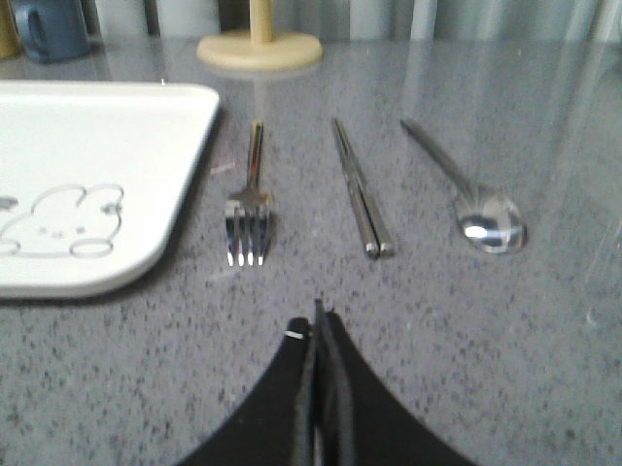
Query: Which way would you flick the fork at (x=247, y=206), right or left from the camera's view, to widen its gap to the spoon at (x=489, y=218)?
Result: Left
Query: With the camera turning rightward, would whatever is at the centre of the current view leave the shot later or earlier than the spoon at (x=489, y=218)?
Result: Earlier
